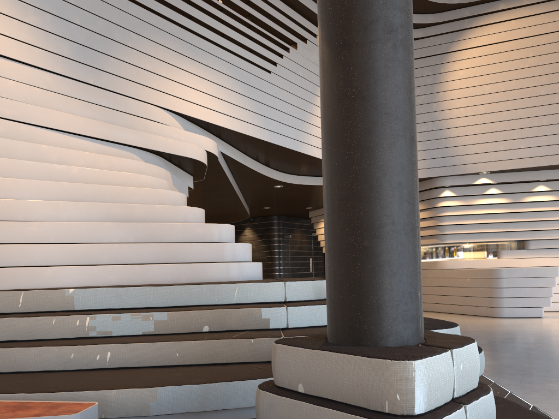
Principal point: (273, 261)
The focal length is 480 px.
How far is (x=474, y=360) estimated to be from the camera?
1.75 metres

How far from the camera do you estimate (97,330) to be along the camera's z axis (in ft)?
11.1

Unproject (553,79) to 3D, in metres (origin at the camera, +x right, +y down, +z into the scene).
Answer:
(4.93, -3.21, 8.47)

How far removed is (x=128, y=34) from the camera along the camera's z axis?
511 centimetres

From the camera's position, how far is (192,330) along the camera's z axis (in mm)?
3480

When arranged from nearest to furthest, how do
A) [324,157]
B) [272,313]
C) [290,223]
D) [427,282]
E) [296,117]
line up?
[324,157] → [272,313] → [296,117] → [427,282] → [290,223]

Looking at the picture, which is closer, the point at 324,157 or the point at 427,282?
the point at 324,157

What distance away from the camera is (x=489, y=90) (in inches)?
350

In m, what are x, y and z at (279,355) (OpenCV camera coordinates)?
(0.02, 0.37, 1.87)

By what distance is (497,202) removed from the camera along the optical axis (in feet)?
30.8

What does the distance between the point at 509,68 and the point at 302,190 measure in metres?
4.51

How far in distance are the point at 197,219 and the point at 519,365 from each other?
342cm

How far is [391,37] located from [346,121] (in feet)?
1.12

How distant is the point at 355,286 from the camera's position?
1771mm

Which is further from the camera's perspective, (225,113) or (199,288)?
(225,113)

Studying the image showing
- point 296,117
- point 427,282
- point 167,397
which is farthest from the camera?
point 427,282

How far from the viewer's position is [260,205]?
12.7m

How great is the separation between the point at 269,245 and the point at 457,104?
7315 millimetres

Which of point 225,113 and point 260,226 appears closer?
point 225,113

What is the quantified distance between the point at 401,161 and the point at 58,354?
2.51 metres

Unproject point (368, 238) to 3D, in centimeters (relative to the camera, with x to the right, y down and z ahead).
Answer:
(34, -8, 175)

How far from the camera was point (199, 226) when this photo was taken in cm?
428

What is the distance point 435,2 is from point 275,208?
20.6 ft
